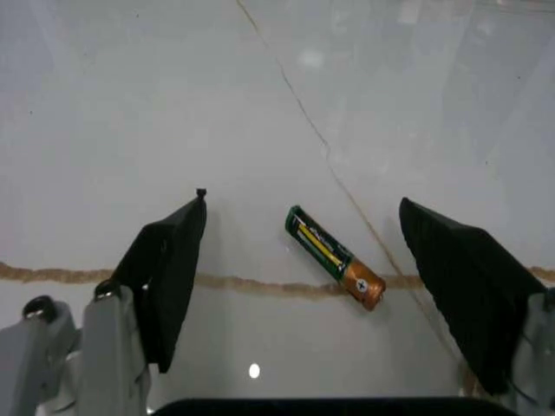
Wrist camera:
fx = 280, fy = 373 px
[request] If you stretched a string from the small battery near (x=334, y=258) straight to the spot at pixel (x=467, y=152), how long would it be (millimetres)?
[reply] 90 mm
[request] If you stretched a string from the spot at pixel (x=475, y=144) straight to the spot at pixel (x=218, y=386), how long would it be (millimetres)?
[reply] 146 mm
[request] If you stretched a string from the spot at pixel (x=459, y=27) straight to the spot at pixel (x=46, y=261), how long would it be (millimetres)?
[reply] 268 mm
[request] If you stretched a string from the spot at pixel (x=479, y=184) straight to the spot at pixel (x=94, y=147), how long would it be (millimetres)?
[reply] 183 mm
[request] What depth would a depth sensor at the camera report for the small battery near (x=334, y=258) (millimetres)?
[reply] 100 mm
[request] How far away from the viewer does the spot at pixel (x=479, y=184) sit (millimetres)?
[reply] 127 mm
[request] Say the depth of the spot at pixel (x=467, y=152). I need it in millimetres.
[reply] 137 mm
